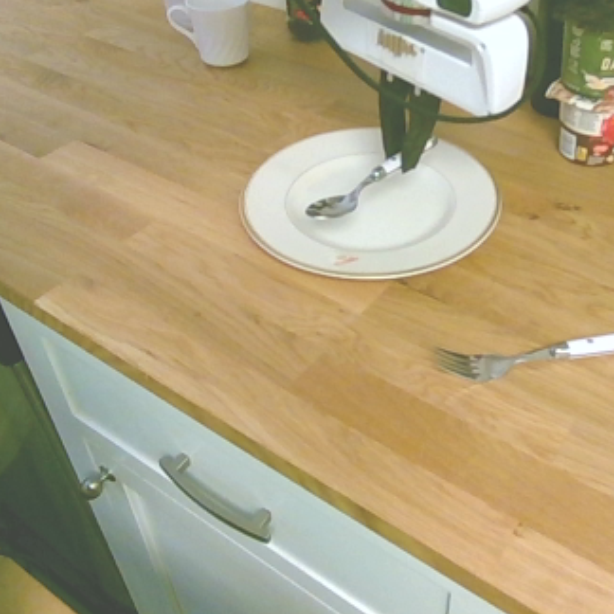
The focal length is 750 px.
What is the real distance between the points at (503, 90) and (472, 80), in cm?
2.5
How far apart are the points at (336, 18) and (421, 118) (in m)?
0.12
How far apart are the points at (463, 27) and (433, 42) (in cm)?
4.7
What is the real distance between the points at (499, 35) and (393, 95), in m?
0.14
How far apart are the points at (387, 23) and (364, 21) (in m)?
0.03
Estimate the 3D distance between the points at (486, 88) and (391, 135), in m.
0.14
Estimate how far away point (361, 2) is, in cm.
63.0
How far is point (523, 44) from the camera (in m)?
0.57
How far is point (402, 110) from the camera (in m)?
0.67
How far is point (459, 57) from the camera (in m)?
0.58
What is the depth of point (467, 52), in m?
0.57
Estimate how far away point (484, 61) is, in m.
0.56
